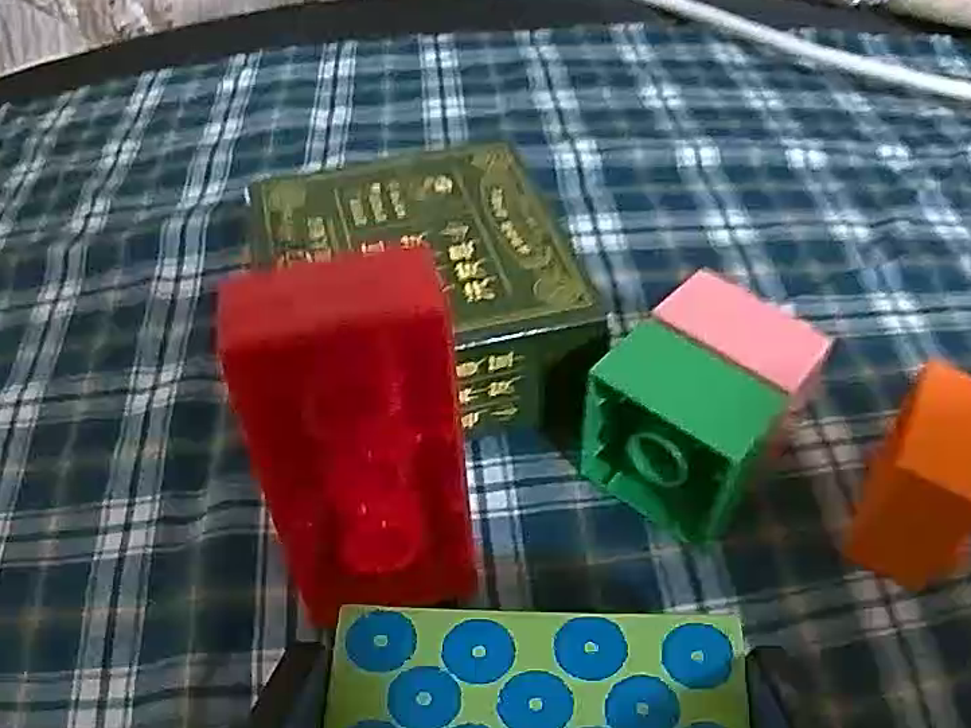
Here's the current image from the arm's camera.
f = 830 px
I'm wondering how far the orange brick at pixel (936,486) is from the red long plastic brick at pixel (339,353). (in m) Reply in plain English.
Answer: About 0.10m.
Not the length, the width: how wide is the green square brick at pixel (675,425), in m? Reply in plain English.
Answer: Something like 0.03m.
